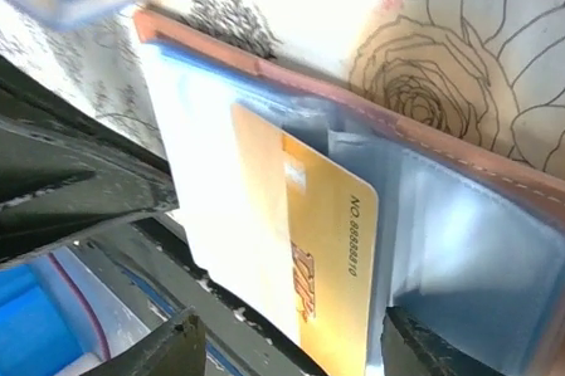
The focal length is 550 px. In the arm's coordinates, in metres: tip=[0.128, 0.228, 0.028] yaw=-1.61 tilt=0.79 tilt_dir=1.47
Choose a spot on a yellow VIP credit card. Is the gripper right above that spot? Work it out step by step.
Yellow VIP credit card: at (332, 206)
Where the gripper would land: (328, 287)
Offset right in the image ≈ -0.002 m
Offset up in the image ≈ 0.029 m
Image right, in the arm's axes = (cos(yaw), sin(yaw)) = (cos(-1.61), sin(-1.61)) = (-0.039, -0.999)
Image up, in the arm's axes = (-sin(yaw), cos(yaw)) = (0.999, -0.039)
Move = offset right · image right + offset up · image up = -0.002 · (-0.039, -0.999) + 0.029 · (0.999, -0.039) = (0.029, 0.001) m
New position = tip + move = (0.128, 0.228) + (0.029, 0.001) = (0.157, 0.229) m
Length of the move = √(0.029² + 0.001²) = 0.029 m
Lined up (within 0.02 m)? 0.029 ≥ 0.02, so no
